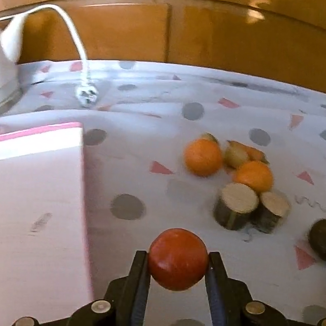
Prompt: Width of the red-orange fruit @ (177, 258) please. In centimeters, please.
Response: 2.8cm

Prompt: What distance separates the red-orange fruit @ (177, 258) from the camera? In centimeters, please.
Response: 11.0cm

